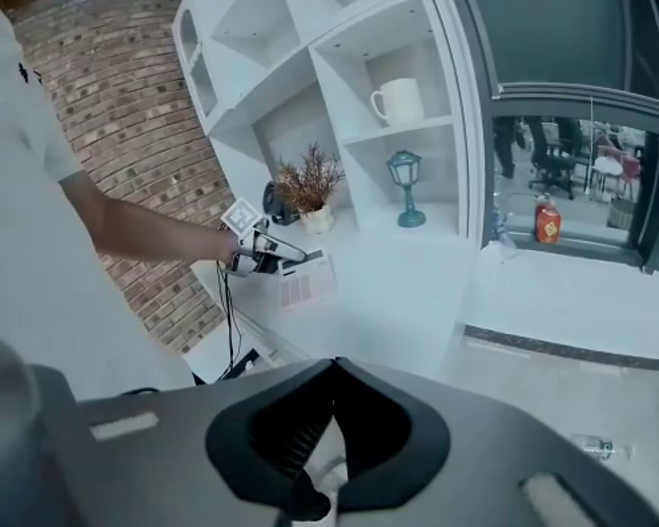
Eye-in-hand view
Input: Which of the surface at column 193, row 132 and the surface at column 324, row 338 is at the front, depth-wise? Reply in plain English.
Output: Should be the surface at column 324, row 338.
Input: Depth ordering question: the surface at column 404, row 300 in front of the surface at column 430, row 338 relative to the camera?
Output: no
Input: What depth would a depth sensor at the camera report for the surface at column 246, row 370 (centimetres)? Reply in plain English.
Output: I'd say 115.9 centimetres.
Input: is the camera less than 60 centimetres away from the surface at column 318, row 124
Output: no
